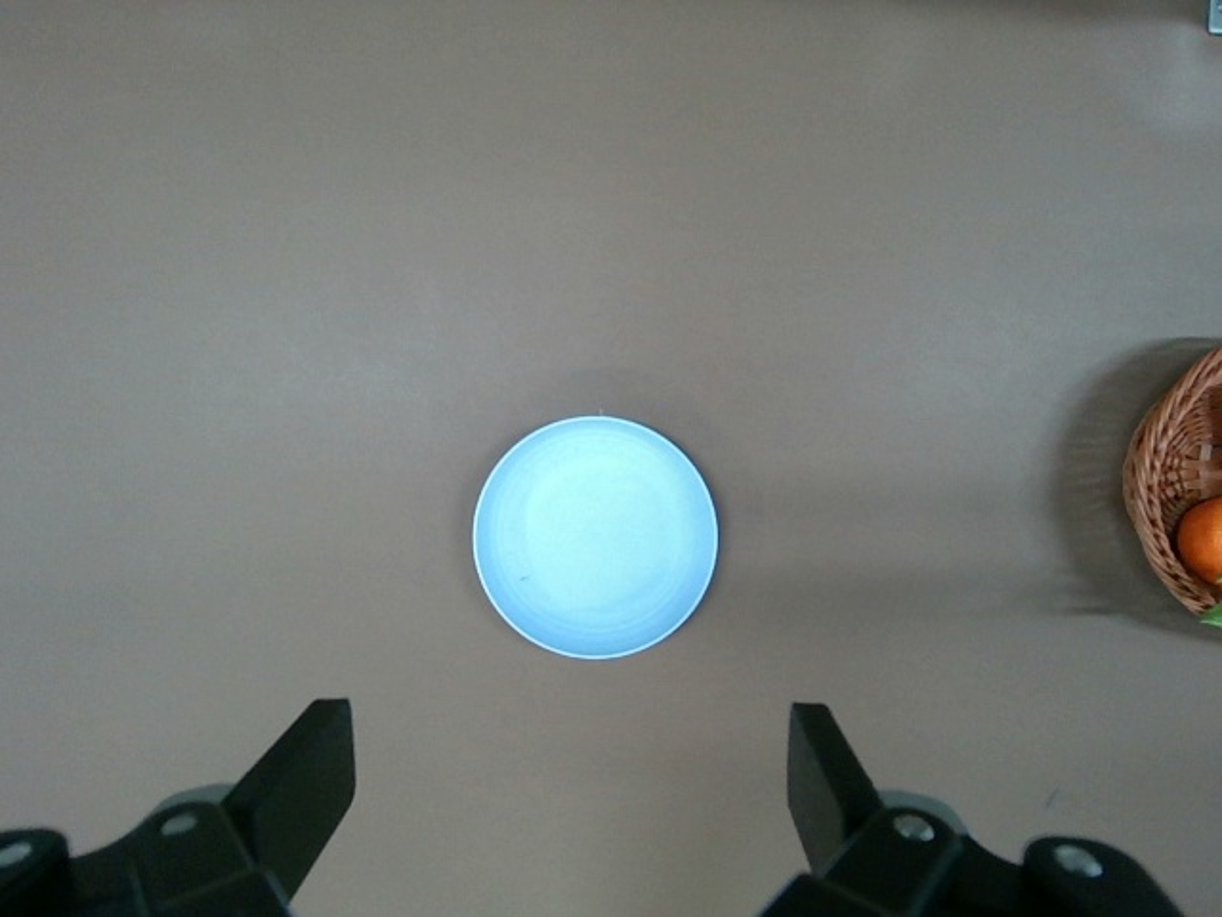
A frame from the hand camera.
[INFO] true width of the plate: 19.8 centimeters.
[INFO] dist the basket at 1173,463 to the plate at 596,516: 47.7 centimeters.
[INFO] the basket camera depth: 60.4 centimeters.
